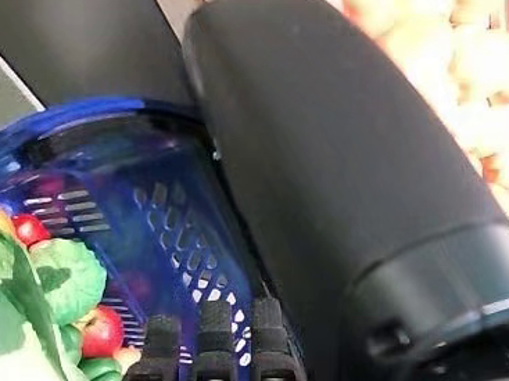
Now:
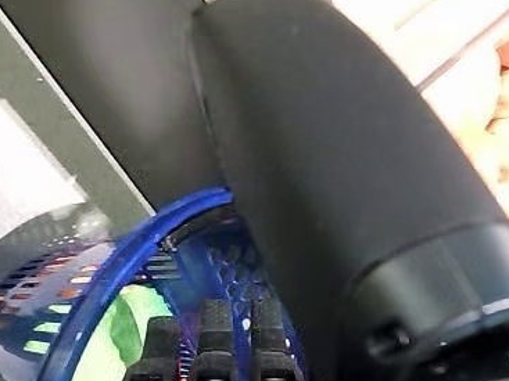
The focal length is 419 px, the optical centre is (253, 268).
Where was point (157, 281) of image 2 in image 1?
[85, 234]
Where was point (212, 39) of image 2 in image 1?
on the gripper
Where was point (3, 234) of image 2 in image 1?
out of view
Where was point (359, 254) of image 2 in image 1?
on the gripper
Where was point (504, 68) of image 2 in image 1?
out of view
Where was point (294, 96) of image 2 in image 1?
on the gripper
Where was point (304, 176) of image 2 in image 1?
on the gripper
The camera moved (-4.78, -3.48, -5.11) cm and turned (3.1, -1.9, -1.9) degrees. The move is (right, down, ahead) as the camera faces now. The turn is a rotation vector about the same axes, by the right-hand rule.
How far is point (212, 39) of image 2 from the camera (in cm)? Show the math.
Match in image 1: it moves with the camera, so can't triangulate
Depth by eye ≈ 8.0 cm
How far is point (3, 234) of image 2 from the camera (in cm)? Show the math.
Match in image 1: out of view, so can't triangulate
Depth by eye ≈ 48.4 cm
